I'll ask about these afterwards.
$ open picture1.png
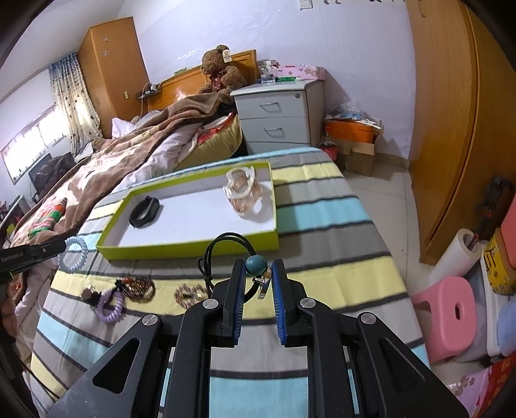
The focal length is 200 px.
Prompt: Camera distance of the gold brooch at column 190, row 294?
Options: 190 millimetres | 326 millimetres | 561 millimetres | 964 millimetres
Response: 190 millimetres

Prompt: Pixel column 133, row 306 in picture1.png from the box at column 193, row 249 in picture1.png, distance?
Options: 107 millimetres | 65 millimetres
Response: 107 millimetres

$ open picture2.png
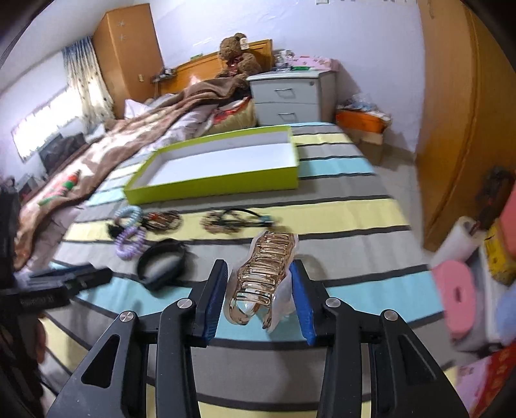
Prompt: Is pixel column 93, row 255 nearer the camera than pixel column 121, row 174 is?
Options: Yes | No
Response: Yes

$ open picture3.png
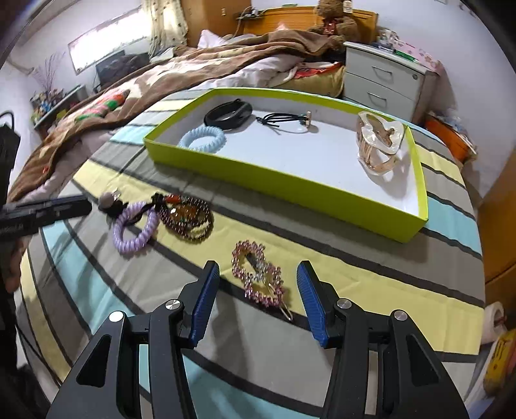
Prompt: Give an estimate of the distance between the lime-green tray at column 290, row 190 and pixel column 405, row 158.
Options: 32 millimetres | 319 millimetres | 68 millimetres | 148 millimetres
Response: 148 millimetres

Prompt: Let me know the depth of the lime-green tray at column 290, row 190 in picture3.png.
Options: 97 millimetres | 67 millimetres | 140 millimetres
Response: 140 millimetres

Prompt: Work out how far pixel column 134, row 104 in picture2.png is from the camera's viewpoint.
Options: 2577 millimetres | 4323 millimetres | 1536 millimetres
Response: 1536 millimetres

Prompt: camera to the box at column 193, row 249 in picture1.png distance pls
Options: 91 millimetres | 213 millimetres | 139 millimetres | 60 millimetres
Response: 213 millimetres

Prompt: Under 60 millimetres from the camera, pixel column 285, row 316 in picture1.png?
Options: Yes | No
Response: No

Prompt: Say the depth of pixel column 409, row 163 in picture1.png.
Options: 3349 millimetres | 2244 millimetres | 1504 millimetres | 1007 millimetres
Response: 1007 millimetres

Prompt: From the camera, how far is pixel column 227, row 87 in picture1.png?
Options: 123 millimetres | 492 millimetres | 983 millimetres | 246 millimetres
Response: 983 millimetres

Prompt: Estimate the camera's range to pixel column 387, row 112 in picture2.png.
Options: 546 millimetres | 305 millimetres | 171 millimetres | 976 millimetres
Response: 976 millimetres

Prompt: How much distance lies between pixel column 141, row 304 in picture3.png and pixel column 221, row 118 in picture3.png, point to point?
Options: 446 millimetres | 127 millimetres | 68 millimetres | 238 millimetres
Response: 238 millimetres

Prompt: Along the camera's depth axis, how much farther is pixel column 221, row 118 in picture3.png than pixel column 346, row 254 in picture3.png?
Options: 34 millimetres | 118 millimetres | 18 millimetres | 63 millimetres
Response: 118 millimetres

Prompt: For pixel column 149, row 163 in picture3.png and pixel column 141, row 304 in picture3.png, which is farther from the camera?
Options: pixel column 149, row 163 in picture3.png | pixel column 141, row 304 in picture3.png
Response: pixel column 149, row 163 in picture3.png

